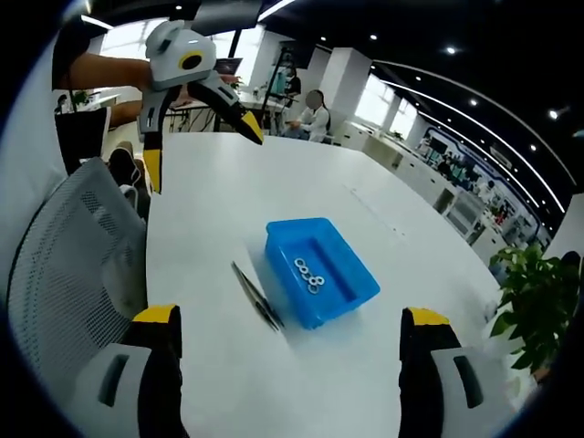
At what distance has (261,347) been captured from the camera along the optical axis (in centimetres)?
19.8

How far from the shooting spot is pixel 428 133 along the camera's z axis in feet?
15.111

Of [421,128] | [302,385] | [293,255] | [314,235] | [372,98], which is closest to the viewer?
[302,385]

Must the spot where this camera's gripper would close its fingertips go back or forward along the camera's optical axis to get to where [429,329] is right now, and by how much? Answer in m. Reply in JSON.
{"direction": "back", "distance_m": 0.057}

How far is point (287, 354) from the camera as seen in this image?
199mm

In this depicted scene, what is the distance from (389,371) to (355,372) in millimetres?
62

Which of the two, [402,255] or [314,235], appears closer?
[314,235]

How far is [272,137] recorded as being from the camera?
0.868 meters

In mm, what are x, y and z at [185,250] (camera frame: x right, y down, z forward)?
(-170, 43, 268)

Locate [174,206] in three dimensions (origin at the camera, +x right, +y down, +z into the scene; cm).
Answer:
(-23.6, -3.3, 33.0)

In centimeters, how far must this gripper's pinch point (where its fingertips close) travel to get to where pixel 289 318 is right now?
13.4

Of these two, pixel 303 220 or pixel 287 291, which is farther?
pixel 303 220

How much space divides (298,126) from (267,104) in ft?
1.625

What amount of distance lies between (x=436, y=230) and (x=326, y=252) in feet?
2.036

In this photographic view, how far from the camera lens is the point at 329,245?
34.5 centimetres

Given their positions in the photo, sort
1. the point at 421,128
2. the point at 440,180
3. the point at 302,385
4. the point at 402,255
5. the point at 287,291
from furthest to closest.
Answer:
the point at 421,128 > the point at 440,180 > the point at 402,255 > the point at 287,291 > the point at 302,385

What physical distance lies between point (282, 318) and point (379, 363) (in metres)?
0.164

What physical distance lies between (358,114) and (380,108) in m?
0.894

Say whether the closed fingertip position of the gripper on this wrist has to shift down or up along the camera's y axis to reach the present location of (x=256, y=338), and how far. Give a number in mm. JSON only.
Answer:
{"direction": "down", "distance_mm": 80}

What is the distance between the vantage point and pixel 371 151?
295.4 cm

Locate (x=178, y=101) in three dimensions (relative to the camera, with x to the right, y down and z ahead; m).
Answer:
(-0.153, -0.162, 0.184)

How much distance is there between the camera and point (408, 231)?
0.546 meters

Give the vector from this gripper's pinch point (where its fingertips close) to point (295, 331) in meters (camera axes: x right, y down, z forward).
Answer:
(-0.002, 0.081, 0.102)

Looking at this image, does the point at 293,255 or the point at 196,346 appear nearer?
the point at 196,346

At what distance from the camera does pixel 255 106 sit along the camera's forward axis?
1948 mm

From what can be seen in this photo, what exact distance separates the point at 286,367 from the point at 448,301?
0.434 metres

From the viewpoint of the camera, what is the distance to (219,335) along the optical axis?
193mm
